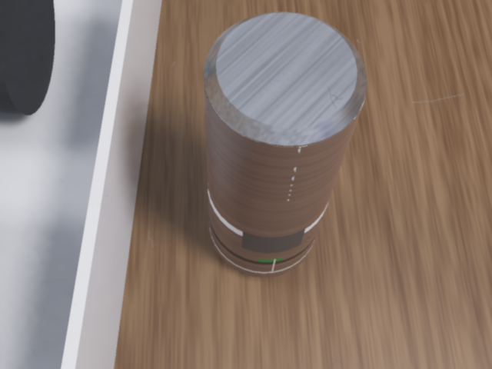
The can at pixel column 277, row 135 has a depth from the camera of 19.3 cm.
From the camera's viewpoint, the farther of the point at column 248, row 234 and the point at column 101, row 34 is the point at column 101, row 34.
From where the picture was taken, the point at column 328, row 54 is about 20.5 cm away.
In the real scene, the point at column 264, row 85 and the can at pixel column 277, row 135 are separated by 1.7 cm, point to point.
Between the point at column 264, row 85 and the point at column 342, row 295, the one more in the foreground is the point at column 264, row 85.
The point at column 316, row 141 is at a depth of 19.4 cm.
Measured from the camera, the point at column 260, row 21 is 21.0 cm away.
